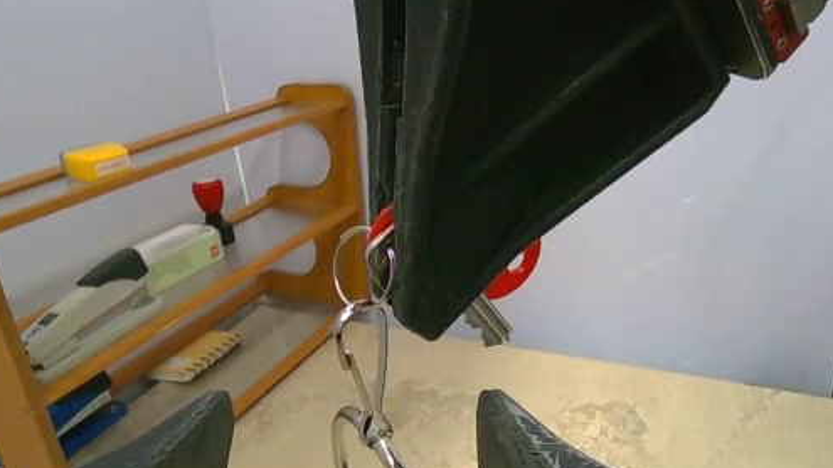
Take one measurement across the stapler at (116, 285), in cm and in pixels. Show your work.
Physical size ≈ 6.2 cm
Edge pixels: (101, 263), (140, 322)
Size in pixels = √((140 - 101)² + (322 - 263)²) = 71 px
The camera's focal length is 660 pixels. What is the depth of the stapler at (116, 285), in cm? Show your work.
Distance from the camera = focal length · physical size / size in pixels = 660 · 6.2 / 71 = 57.6 cm
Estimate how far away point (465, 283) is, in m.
0.14
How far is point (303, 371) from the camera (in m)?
0.78
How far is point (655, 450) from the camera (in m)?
0.59
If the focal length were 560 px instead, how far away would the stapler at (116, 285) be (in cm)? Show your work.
Distance from the camera = focal length · physical size / size in pixels = 560 · 6.2 / 71 = 48.9 cm
